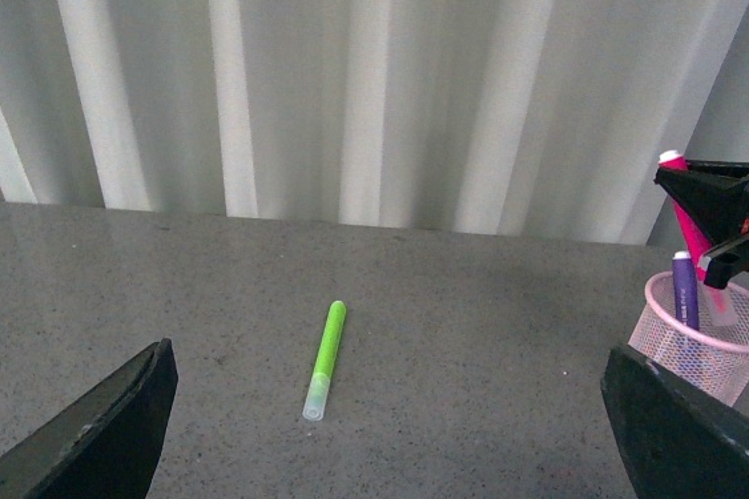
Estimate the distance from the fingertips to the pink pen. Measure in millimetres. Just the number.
440
